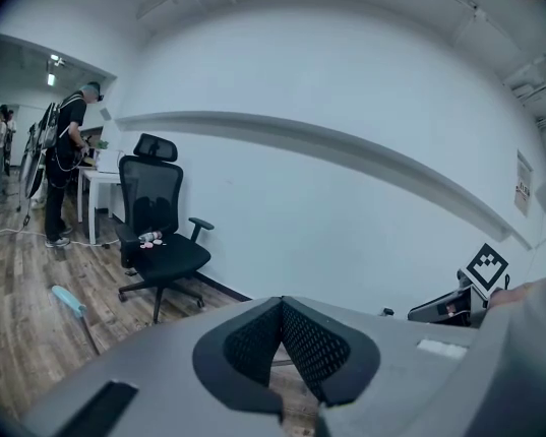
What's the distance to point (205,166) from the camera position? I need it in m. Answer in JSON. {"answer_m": 1.238}
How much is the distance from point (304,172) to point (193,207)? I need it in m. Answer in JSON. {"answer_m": 1.009}
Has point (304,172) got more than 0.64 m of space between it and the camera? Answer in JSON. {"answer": true}
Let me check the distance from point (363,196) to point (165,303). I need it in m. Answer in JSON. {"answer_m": 1.675}
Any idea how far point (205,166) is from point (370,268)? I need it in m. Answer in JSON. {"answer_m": 1.557}
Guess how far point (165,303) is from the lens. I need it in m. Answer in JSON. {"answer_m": 0.991}
